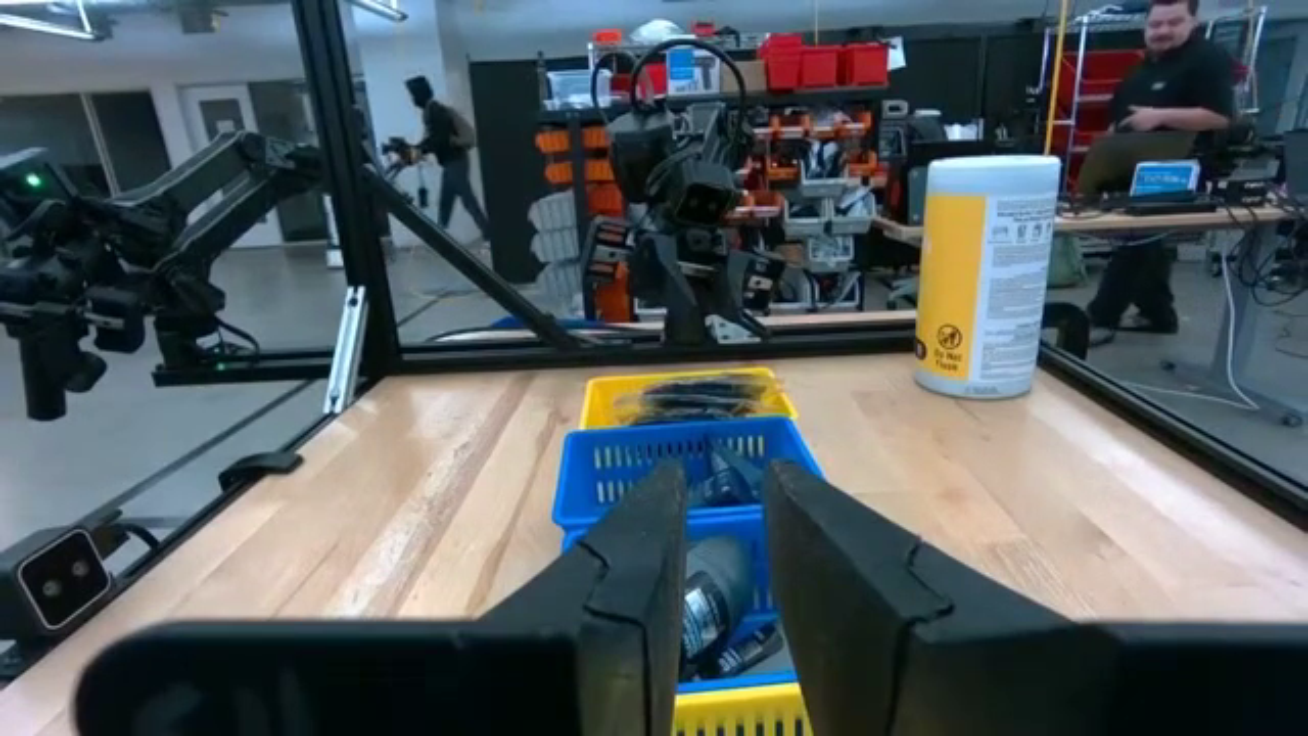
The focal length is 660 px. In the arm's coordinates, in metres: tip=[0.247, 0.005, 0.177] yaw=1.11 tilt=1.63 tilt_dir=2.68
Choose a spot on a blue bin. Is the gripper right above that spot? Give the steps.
Blue bin: pixel (610, 456)
Going straight down, the gripper lands: below the image
Error right in the image ≈ -0.052 m
Error up in the image ≈ 0.316 m
Image right, in the arm's axes = (cos(yaw), sin(yaw)) = (cos(1.11), sin(1.11)) = (0.445, 0.896)
Image up, in the arm's axes = (-sin(yaw), cos(yaw)) = (-0.896, 0.445)
Move = error right * image right + error up * image up = -0.052 * (0.445, 0.896) + 0.316 * (-0.896, 0.445) = (-0.306, 0.094) m
New position = tip + move = (0.247, 0.005) + (-0.306, 0.094) = (-0.059, 0.099) m
Length of the move = sqrt((-0.306)^2 + 0.094^2) = 0.320 m
Lined up (within 0.02 m)? 0.320 >= 0.02, so no
